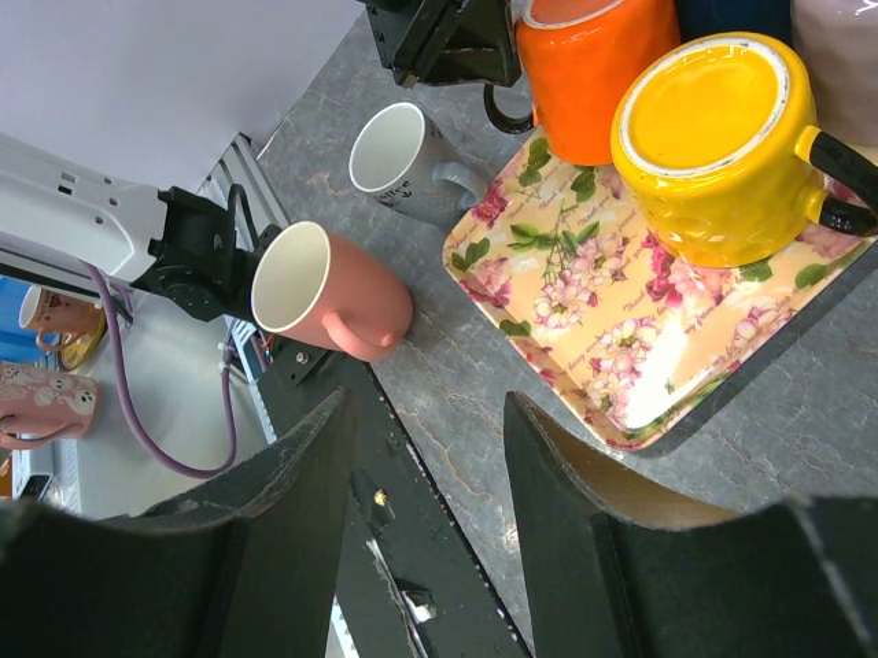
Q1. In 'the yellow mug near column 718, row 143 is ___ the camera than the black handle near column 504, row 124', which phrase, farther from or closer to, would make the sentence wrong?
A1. farther from

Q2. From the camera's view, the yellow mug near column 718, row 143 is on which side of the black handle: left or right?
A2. right

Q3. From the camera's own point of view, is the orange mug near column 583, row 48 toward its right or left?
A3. right

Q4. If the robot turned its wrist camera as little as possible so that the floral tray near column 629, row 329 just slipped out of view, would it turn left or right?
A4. left

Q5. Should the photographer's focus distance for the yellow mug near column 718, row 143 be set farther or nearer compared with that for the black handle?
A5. nearer

